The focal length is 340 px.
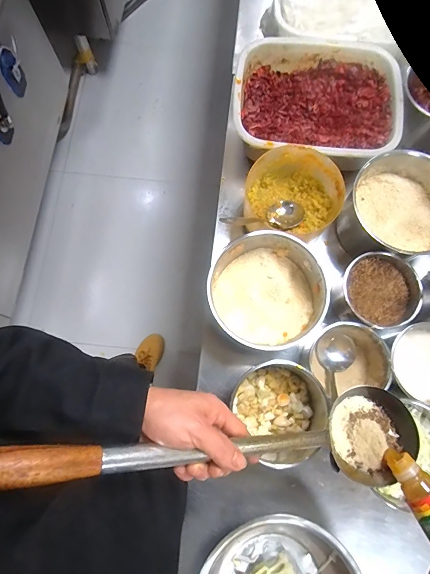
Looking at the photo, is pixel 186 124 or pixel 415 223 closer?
pixel 415 223

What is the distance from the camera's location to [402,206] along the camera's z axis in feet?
2.119

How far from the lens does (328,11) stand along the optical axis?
28.13 inches

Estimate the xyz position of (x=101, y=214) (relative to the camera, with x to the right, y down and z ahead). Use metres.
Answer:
(-0.537, -0.343, 1.593)

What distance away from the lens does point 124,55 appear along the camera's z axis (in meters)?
1.684

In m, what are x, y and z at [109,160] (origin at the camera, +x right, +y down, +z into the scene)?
(-0.501, -0.599, 1.590)

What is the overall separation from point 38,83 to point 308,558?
1.481 meters

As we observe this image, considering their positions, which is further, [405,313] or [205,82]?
[205,82]

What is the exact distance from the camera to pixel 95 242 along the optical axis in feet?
5.330

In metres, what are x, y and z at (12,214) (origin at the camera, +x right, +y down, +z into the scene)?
(-0.753, -0.272, 1.254)

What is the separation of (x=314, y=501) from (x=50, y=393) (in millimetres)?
515

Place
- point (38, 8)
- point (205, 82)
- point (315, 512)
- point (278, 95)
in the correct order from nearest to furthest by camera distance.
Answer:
point (315, 512) → point (278, 95) → point (38, 8) → point (205, 82)

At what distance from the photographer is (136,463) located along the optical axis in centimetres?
28.9

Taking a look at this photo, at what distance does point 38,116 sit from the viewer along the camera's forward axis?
3.952 ft

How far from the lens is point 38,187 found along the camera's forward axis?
1325mm

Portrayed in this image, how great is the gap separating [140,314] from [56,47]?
125.9 cm

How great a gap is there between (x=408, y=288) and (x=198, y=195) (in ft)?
3.789

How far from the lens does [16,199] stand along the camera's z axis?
125.2 centimetres

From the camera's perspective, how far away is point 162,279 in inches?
65.90

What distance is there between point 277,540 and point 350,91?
0.864 metres

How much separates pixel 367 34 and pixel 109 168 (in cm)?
120.1

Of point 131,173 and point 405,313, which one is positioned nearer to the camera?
point 405,313

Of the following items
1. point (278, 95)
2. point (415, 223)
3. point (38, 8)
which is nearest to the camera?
point (415, 223)
